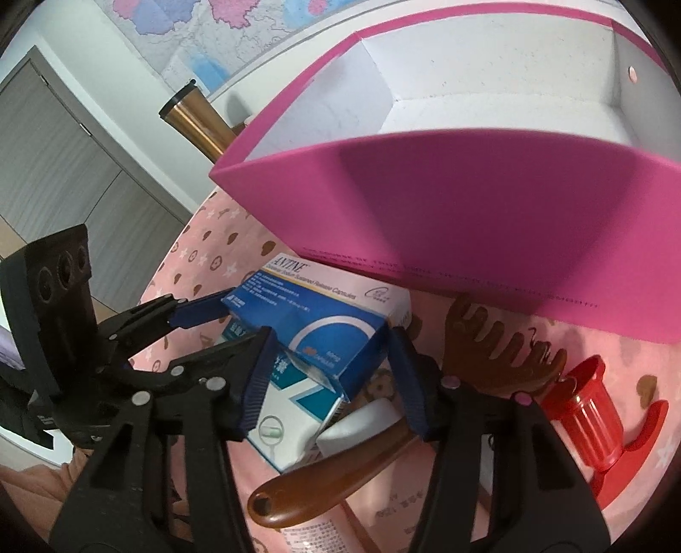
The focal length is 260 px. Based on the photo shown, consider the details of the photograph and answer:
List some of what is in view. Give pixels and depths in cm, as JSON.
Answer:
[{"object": "brown wooden comb", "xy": [384, 449], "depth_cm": 7.9}, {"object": "blue ANTINE medicine box", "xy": [324, 323], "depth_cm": 12.2}, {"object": "open pink storage box", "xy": [489, 212], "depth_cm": 6.3}, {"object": "white tube", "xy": [366, 421], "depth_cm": 9.6}]

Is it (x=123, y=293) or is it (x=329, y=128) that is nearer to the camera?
(x=329, y=128)

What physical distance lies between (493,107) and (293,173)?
0.23m

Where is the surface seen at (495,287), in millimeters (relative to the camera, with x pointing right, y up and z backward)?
(73, -9, -98)

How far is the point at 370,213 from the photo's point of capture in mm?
97

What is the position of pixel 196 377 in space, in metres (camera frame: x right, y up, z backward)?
(-0.063, -0.052, -0.104)

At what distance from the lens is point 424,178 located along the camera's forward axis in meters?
0.07

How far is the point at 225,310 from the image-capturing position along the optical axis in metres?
0.18

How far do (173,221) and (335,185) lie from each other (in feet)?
4.74

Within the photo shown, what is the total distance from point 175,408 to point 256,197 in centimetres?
10.6

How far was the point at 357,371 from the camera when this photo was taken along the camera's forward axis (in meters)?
0.11

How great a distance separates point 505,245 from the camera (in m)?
0.07

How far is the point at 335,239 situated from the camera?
0.14 metres

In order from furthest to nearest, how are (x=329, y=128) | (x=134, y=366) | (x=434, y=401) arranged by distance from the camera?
(x=134, y=366)
(x=329, y=128)
(x=434, y=401)

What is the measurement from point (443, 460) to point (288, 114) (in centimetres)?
20.8

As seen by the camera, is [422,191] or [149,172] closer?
[422,191]

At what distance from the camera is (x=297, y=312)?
0.13 metres

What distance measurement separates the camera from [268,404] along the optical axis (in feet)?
0.44
